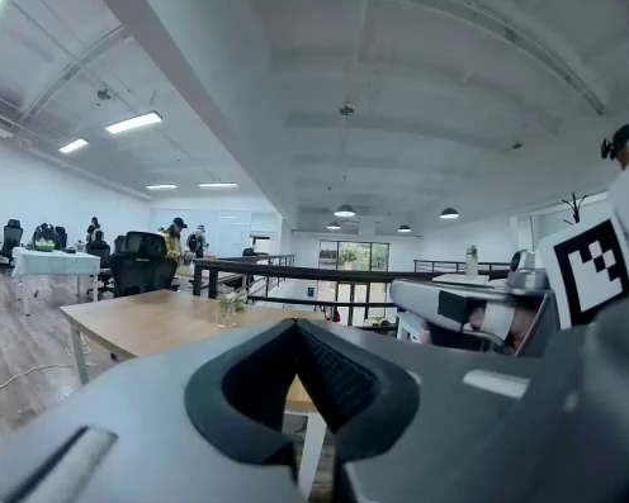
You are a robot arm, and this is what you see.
[request] Locate any tabletop with one point.
[reply] column 151, row 321
